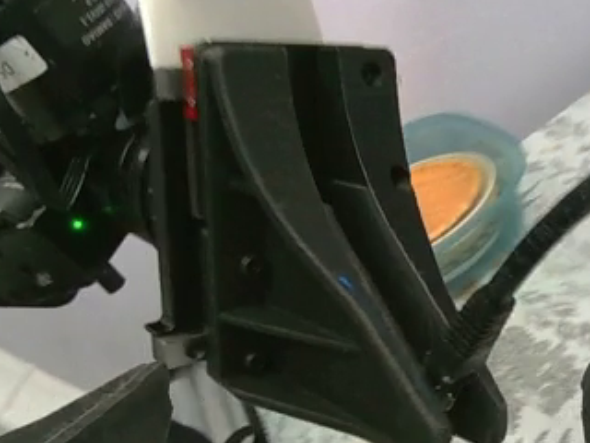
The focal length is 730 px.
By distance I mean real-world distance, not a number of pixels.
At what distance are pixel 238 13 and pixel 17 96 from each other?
0.089 m

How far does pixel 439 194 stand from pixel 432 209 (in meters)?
0.023

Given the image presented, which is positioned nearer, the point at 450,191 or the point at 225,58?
the point at 225,58

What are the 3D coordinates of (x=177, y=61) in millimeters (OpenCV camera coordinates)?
(-32, -44, 213)

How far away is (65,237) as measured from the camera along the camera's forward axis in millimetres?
310

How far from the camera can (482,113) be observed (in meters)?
0.854

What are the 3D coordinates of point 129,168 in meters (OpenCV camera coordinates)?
(-0.059, -0.018, 0.275)

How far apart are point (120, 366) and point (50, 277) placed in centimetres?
55.1

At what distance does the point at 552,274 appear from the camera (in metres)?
0.619

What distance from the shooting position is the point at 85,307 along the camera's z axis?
0.813 m

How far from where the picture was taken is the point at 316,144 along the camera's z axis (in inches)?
8.70

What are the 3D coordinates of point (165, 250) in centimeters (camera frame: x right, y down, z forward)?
(-3.8, 0.9, 22.4)

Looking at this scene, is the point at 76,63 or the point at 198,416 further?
the point at 198,416

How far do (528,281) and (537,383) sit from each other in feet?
0.393

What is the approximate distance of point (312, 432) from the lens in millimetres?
642

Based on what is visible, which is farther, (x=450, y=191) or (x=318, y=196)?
(x=450, y=191)

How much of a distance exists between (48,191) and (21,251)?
0.122 feet

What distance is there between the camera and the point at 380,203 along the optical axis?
20.7cm

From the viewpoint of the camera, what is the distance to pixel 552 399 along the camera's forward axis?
516mm

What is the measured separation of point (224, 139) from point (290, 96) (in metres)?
0.022

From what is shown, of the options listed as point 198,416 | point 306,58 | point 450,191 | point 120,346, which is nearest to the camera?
point 306,58

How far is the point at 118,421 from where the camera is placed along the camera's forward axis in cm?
12.2

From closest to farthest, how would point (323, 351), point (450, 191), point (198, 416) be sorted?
point (323, 351), point (450, 191), point (198, 416)
